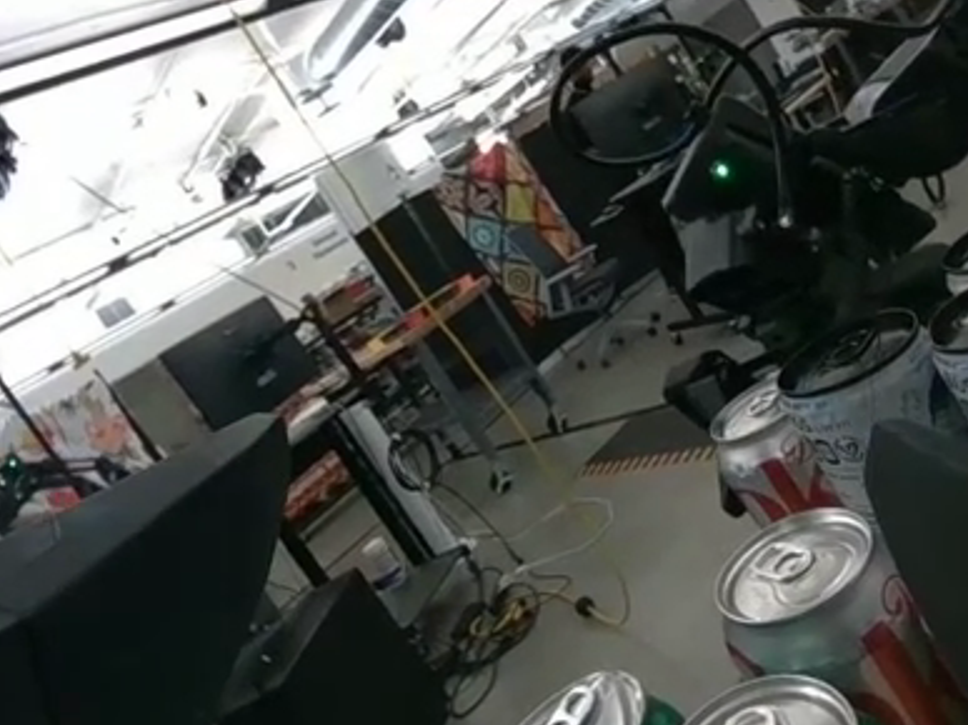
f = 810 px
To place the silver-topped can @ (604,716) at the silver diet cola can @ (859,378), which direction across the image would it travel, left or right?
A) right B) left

A

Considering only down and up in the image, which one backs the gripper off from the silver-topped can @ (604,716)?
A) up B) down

A

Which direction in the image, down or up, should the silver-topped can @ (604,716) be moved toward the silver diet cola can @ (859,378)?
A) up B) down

A

